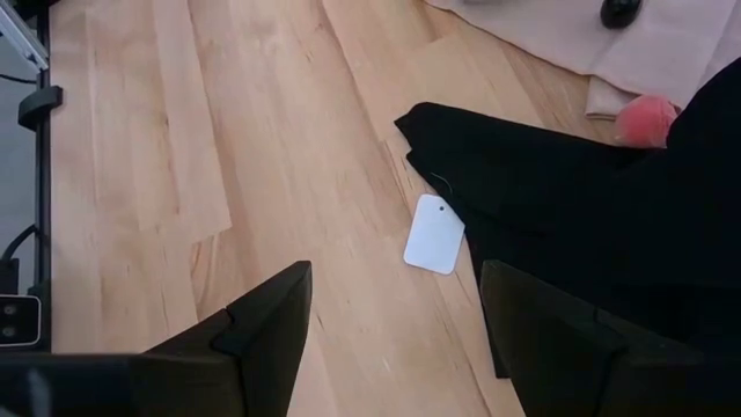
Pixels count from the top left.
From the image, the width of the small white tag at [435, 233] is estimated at 36 millimetres.
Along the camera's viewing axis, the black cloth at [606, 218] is 232 millimetres out.
